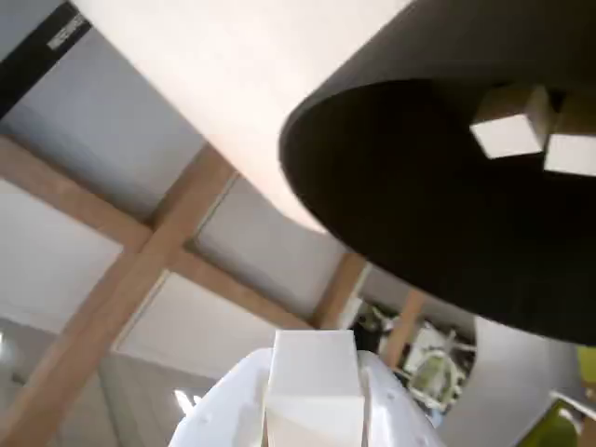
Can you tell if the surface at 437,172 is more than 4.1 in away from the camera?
Yes.

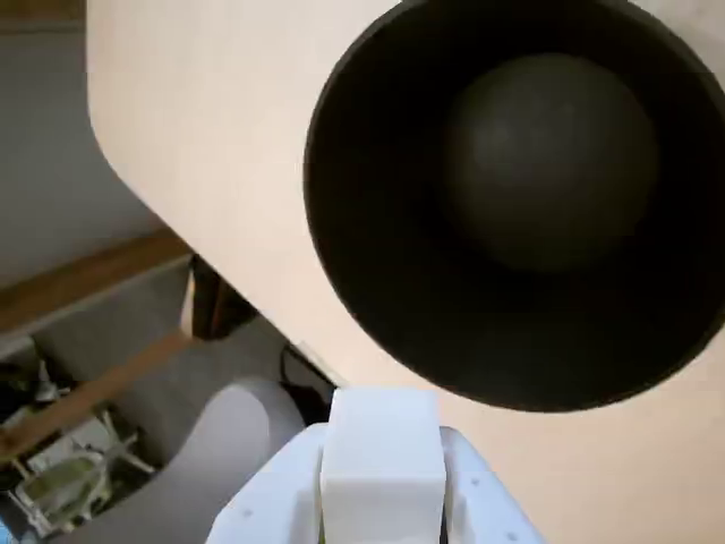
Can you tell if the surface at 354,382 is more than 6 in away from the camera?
Yes.

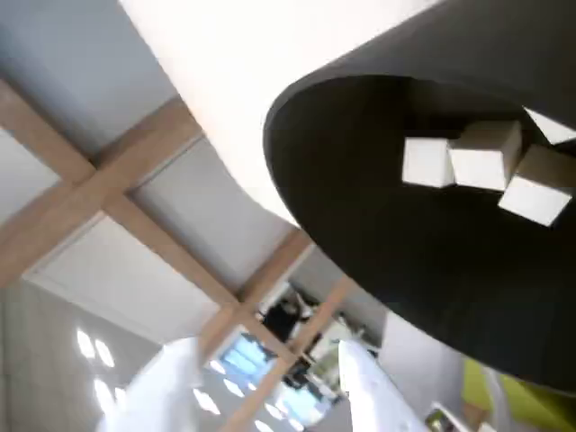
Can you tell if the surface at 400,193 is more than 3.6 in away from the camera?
Yes.

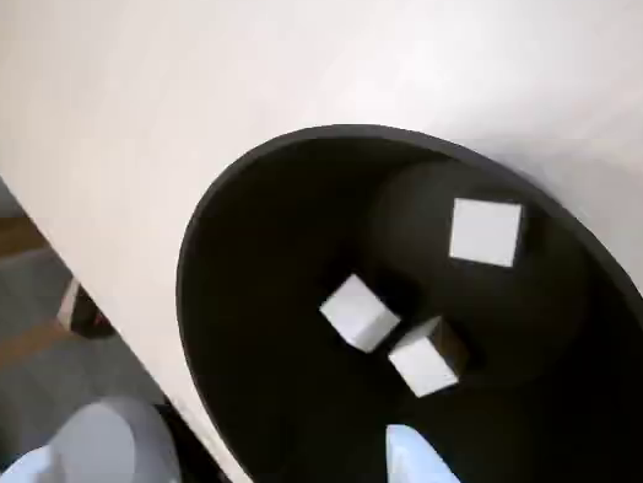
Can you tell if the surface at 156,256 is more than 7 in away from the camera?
Yes.

